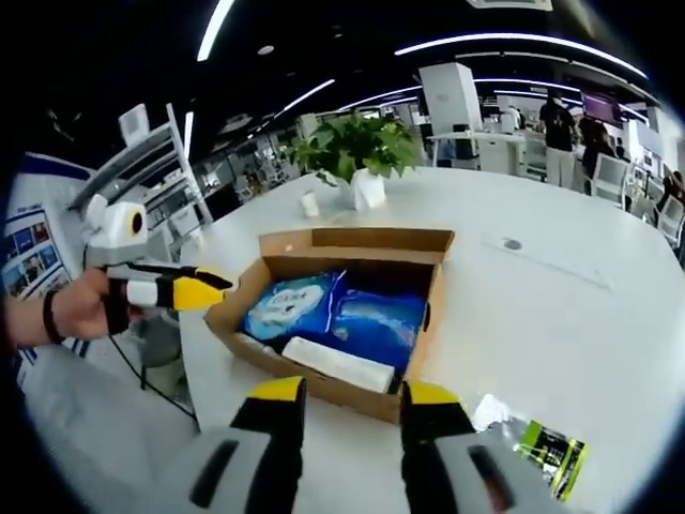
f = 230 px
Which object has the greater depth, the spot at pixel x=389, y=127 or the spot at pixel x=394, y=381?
spot at pixel x=389, y=127
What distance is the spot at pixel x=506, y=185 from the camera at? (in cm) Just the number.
62
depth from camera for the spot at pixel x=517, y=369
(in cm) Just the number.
19
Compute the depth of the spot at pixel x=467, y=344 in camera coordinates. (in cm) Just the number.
24
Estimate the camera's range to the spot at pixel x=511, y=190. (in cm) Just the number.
59
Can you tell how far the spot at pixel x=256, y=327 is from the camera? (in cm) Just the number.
30
